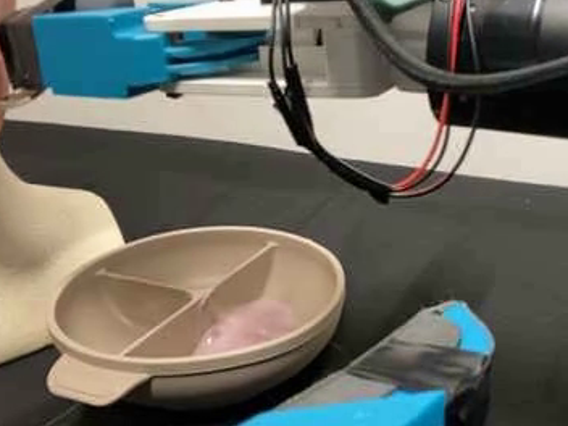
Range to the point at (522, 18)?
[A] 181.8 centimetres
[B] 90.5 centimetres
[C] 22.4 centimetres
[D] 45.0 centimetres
C
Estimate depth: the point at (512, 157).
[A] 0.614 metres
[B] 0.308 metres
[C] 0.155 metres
A
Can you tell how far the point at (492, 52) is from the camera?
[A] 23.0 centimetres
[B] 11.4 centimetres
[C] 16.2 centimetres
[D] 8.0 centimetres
A
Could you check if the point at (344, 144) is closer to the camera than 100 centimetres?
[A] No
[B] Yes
B
